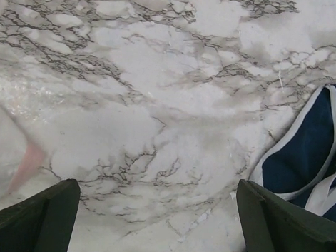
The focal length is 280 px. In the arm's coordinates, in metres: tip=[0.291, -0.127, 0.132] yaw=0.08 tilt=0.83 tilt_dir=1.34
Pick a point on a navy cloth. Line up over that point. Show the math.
Navy cloth: pixel (310, 148)
Spot straight below the gripper: (122, 160)
Gap right in the picture ≈ 0.215 m
Gap up in the picture ≈ 0.006 m
Picture right, in the arm's axes = (cos(yaw), sin(yaw)) = (cos(0.08), sin(0.08)) = (0.997, 0.080)
Picture up, in the arm's axes = (-sin(yaw), cos(yaw)) = (-0.080, 0.997)
Move = gap right × picture right + gap up × picture up = 0.215 × (0.997, 0.080) + 0.006 × (-0.080, 0.997) = (0.214, 0.023) m
Target = tip + move = (0.291, -0.127) + (0.214, 0.023) = (0.505, -0.104) m
Distance to move = √(0.214² + 0.023²) = 0.215 m
Lined up to begin with (within 0.02 m)? 0.215 ≥ 0.02, so no
